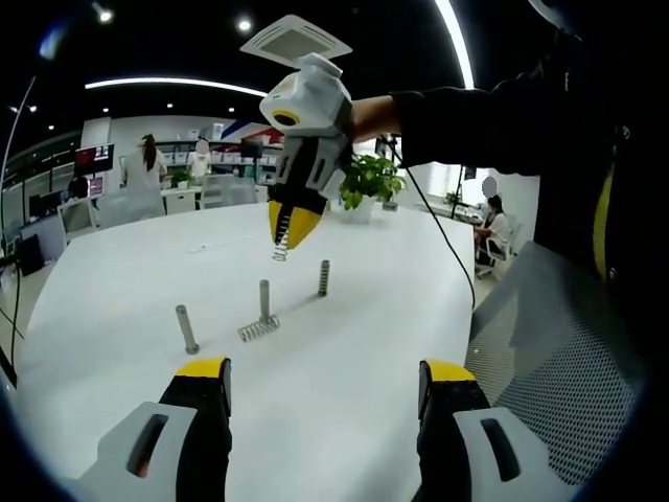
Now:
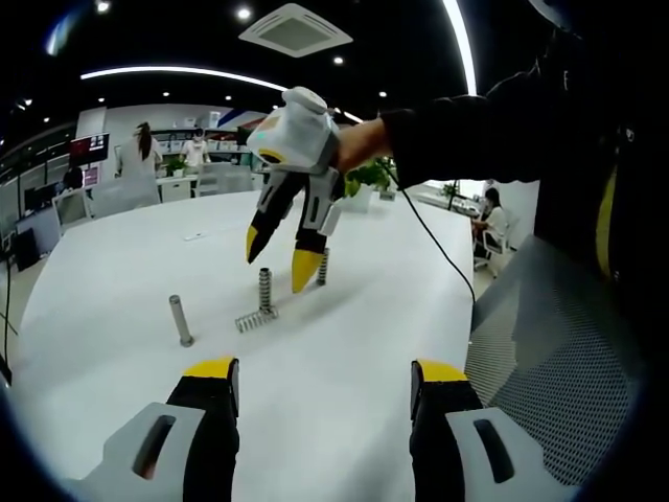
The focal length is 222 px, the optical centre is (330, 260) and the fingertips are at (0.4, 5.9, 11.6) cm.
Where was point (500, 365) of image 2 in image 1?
[498, 372]
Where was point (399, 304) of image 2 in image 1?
[403, 312]
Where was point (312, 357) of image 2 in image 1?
[312, 364]
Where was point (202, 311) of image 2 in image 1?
[207, 321]
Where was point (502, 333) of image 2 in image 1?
[500, 339]
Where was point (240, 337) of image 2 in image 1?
[244, 345]
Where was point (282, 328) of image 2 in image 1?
[285, 337]
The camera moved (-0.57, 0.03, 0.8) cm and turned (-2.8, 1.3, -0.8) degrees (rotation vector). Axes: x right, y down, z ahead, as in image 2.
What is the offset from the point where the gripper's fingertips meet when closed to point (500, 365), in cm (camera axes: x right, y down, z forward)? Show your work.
In image 1: (498, 372)
Lens distortion: too large to triangulate
Depth by eye: about 17.8 cm
Right of the camera: about 19.7 cm
Down from the camera: about 12.2 cm
Offset = (right, down, depth) - fingertips = (19.7, 12.2, 17.8) - (0.4, 5.9, 11.6) = (19.3, 6.3, 6.2) cm
Is that point where the fingertips would close? no
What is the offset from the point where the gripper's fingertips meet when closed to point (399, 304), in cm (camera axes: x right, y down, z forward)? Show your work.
In image 1: (403, 312)
Lens distortion: small
Without the rotation = (403, 312) rotated by (2.8, -1.3, 0.8) degrees = (396, 301)
Parallax in x = 396 - 399 = -3 px, too small to triangulate
Depth by eye: about 31.8 cm
Right of the camera: about 10.5 cm
Down from the camera: about 6.7 cm
Offset = (right, down, depth) - fingertips = (10.5, 6.7, 31.8) - (0.4, 5.9, 11.6) = (10.1, 0.8, 20.2) cm
Is that point where the fingertips would close? no
